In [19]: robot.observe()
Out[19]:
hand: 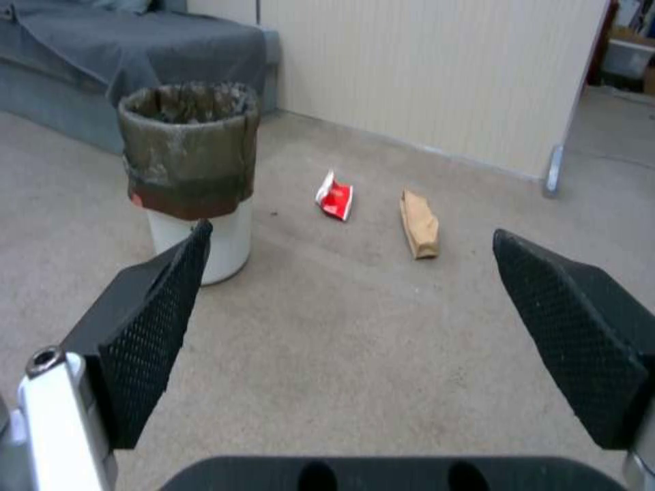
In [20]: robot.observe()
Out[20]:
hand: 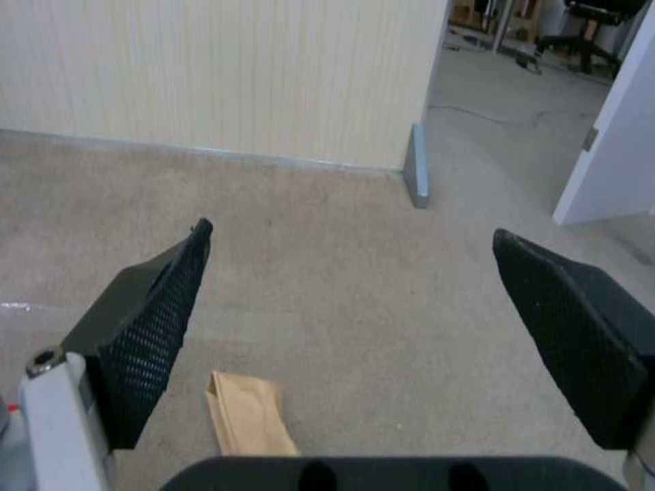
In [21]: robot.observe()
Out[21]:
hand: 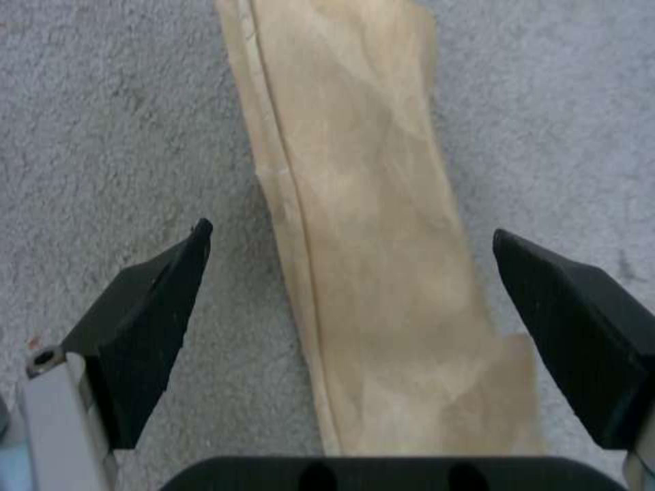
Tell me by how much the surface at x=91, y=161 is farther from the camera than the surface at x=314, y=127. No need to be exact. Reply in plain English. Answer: The distance from the camera to the surface at x=91, y=161 minus the distance to the surface at x=314, y=127 comes out to 0.03 m.
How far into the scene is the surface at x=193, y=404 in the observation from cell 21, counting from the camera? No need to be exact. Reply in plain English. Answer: Measured from the camera, the surface at x=193, y=404 in the observation from cell 21 is 0.15 m away.
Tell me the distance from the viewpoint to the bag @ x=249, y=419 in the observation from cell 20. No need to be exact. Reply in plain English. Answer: Judging by eye, the bag @ x=249, y=419 in the observation from cell 20 is 0.36 m from the camera.
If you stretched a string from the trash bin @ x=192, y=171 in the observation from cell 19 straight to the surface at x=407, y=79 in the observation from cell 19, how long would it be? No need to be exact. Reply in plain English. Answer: Measured in 3D, the distance from the trash bin @ x=192, y=171 in the observation from cell 19 to the surface at x=407, y=79 in the observation from cell 19 is 1.10 m.
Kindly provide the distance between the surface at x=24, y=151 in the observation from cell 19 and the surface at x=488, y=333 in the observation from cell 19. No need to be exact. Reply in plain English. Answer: Measured point to point, the surface at x=24, y=151 in the observation from cell 19 and the surface at x=488, y=333 in the observation from cell 19 are 1.46 m apart.
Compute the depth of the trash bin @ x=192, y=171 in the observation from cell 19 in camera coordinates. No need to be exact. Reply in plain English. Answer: The camera is separated from the trash bin @ x=192, y=171 in the observation from cell 19 by 0.57 m.
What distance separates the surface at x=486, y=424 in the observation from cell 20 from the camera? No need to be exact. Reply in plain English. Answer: The surface at x=486, y=424 in the observation from cell 20 appears at a camera distance of 0.46 m.
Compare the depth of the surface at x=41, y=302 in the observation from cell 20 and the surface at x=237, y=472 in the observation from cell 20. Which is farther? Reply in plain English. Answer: Of the pair the surface at x=41, y=302 in the observation from cell 20 and the surface at x=237, y=472 in the observation from cell 20, the one farther out is the surface at x=41, y=302 in the observation from cell 20.
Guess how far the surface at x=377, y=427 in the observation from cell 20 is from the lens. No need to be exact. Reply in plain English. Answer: In camera coordinates, the surface at x=377, y=427 in the observation from cell 20 has a depth of 0.43 m.
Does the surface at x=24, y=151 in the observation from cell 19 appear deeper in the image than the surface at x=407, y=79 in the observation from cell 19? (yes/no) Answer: No.
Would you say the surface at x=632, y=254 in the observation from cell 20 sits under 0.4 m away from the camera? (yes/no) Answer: No.
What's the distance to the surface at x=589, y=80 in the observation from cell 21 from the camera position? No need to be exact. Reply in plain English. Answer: Seen from the camera, the surface at x=589, y=80 in the observation from cell 21 lies at a depth of 0.19 m.
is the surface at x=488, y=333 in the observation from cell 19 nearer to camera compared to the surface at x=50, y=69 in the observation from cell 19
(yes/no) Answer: Yes.
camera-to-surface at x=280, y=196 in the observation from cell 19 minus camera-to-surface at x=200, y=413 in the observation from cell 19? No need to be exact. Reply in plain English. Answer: From the camera, the surface at x=280, y=196 in the observation from cell 19 is more distant than the surface at x=200, y=413 in the observation from cell 19 by 0.53 m.
